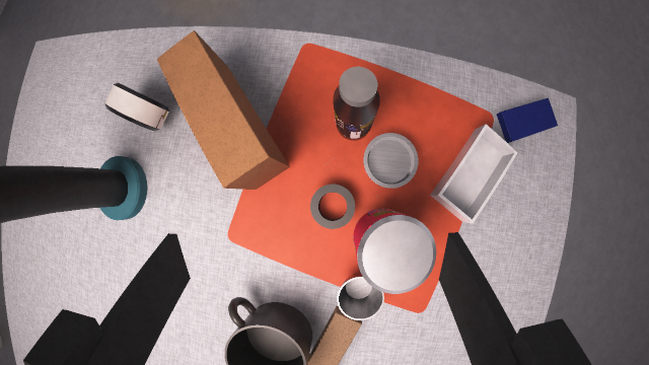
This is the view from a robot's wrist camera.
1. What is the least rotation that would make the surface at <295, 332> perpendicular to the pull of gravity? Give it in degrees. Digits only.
90
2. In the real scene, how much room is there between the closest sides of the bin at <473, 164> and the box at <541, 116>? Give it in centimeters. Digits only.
1.5
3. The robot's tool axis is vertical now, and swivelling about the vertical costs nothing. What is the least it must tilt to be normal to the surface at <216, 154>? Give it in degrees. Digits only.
0
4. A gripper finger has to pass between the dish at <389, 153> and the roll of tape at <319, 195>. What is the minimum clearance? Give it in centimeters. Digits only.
2.8
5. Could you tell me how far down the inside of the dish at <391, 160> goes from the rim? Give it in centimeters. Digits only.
1.1
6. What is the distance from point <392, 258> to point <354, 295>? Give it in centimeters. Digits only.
14.0
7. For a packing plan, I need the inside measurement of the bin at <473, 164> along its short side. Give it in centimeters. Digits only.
4.6
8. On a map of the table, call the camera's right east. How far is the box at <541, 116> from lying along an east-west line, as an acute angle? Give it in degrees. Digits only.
17
